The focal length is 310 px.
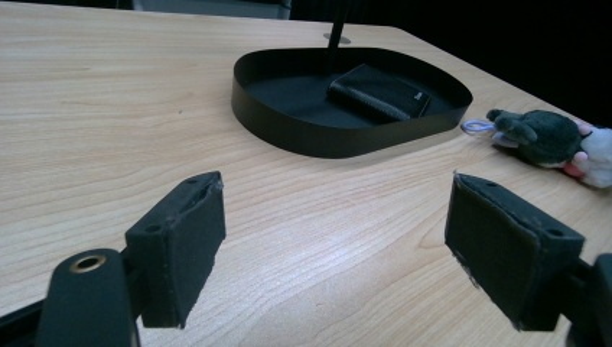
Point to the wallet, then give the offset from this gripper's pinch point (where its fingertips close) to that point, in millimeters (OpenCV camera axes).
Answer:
[380,91], offset (70, -96, 223)

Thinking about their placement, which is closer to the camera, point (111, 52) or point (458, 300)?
point (458, 300)

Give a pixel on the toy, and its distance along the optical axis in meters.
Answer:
(549,136), 0.309 meters

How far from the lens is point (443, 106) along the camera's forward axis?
39.4cm

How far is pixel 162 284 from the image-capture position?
0.068 meters

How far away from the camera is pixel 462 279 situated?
0.191 m

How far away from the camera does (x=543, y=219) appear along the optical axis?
6.9cm

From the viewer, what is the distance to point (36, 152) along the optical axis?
0.638 feet

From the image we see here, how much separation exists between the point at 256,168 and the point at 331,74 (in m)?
0.206

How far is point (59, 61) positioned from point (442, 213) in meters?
0.355

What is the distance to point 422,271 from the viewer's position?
0.190 meters

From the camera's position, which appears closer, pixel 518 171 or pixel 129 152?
pixel 129 152

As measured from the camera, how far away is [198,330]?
0.450 feet

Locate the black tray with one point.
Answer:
(289, 126)

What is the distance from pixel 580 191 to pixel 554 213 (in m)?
0.072

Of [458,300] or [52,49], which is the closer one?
[458,300]

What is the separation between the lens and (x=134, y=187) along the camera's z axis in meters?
0.191

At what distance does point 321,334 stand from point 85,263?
0.116 metres

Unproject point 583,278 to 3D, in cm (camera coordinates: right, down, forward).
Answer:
(5.6, 2.1, 6.3)

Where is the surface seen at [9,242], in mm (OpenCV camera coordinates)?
(-142, 33, 149)
